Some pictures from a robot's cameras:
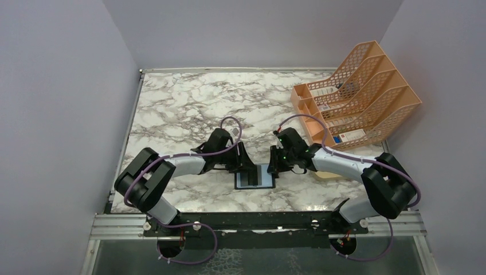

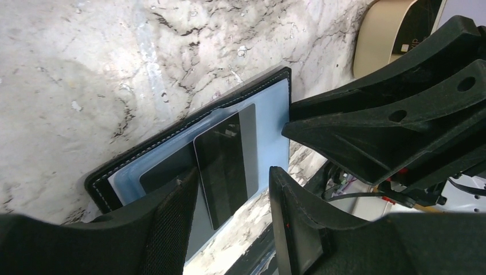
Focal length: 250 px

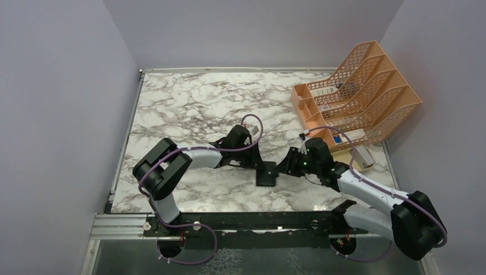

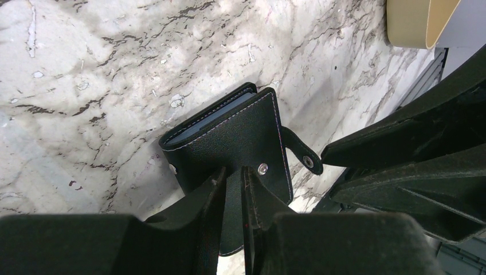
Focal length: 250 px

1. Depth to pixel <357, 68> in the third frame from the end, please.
0.319 m
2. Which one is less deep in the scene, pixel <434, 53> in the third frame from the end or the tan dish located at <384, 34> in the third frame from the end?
pixel <434, 53> in the third frame from the end
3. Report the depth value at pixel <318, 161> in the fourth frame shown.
0.172 m
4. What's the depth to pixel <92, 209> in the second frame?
0.119 m
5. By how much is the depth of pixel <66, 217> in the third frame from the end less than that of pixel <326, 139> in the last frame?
0.159 m
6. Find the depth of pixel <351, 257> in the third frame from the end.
0.045 m
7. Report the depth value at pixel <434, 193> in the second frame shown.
0.350 m
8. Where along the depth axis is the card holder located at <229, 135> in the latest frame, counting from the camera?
0.145 m
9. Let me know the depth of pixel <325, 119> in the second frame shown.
0.175 m
